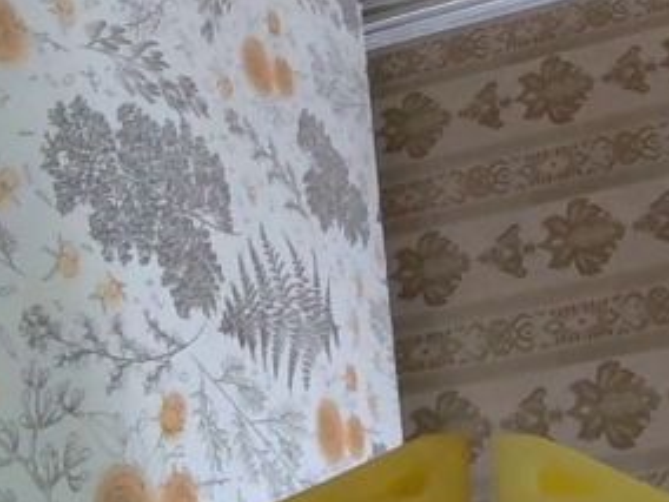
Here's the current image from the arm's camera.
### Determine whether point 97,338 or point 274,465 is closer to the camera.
point 97,338

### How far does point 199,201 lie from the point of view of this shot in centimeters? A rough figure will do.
50 cm

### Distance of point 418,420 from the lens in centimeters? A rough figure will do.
78 cm

